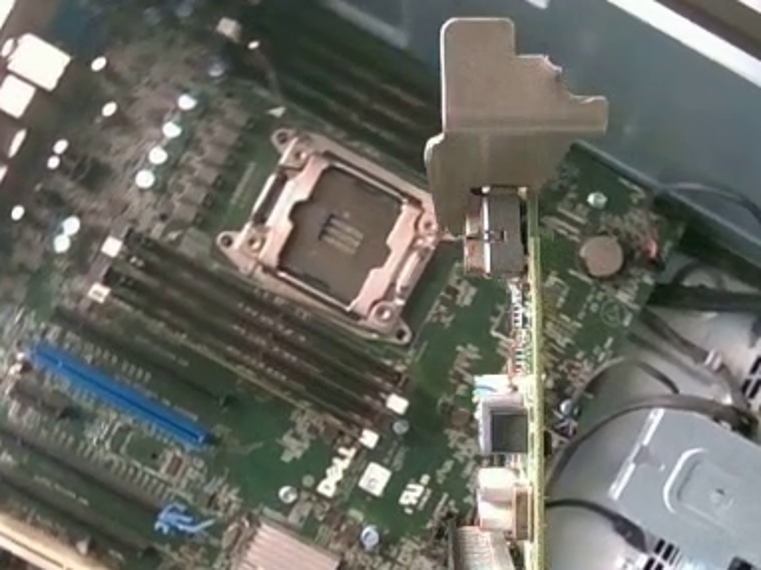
The CPU socket: how wide? A rough figure will do. Say it as you would aloud.
Eighty-five millimetres.
How far away does the CPU socket sit from the point where this was shot? A rough figure will do. Say it as you would aloud.
Three hundred seventy-three millimetres.
Report the depth value at the motherboard. A rough figure will do. Say it as you would aloud.
Three hundred sixty-six millimetres.
